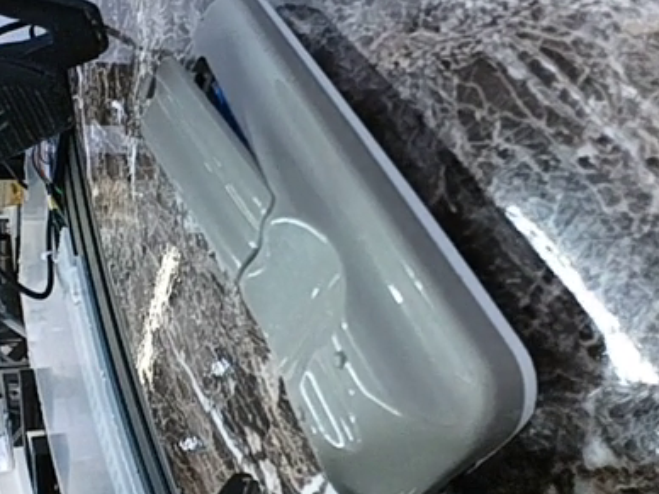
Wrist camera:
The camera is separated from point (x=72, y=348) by 43.5 centimeters.
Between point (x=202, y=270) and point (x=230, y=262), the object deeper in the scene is point (x=202, y=270).
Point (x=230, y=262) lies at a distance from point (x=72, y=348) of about 37.3 centimeters.
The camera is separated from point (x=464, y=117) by 9.9 centimeters.
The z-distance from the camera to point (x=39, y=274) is 61.3 centimeters.
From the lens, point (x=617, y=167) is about 7.5 centimeters away.
